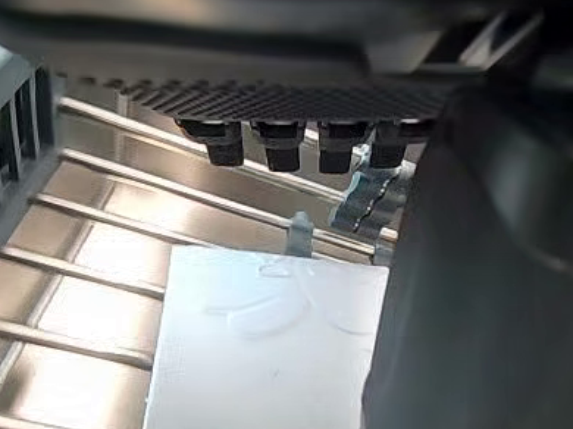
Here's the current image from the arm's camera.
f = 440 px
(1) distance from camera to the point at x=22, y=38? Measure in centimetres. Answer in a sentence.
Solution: From the viewpoint of this photo, the point at x=22, y=38 is 5.2 centimetres away.
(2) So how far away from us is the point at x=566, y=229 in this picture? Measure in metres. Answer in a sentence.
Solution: Relative to the camera, the point at x=566, y=229 sits at a depth of 0.040 metres.
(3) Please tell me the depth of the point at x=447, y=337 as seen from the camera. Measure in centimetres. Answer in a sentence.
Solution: Measured from the camera, the point at x=447, y=337 is 5.2 centimetres away.
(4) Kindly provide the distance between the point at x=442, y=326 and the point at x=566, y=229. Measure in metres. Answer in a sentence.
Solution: The estimated distance from the point at x=566, y=229 to the point at x=442, y=326 is 0.018 metres.
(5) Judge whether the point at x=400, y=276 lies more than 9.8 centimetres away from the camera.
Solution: No
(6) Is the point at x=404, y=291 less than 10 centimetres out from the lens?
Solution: Yes
